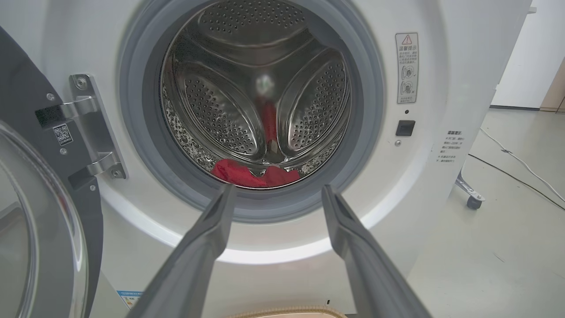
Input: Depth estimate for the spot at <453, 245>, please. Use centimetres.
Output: 67.2 centimetres
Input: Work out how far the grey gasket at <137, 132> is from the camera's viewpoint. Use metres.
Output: 0.269 metres
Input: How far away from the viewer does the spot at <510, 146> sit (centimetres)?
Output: 142.6 centimetres
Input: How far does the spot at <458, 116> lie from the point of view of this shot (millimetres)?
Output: 251 millimetres
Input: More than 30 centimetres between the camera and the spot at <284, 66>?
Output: Yep
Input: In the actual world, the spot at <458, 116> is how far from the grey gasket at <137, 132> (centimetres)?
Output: 39.3 centimetres
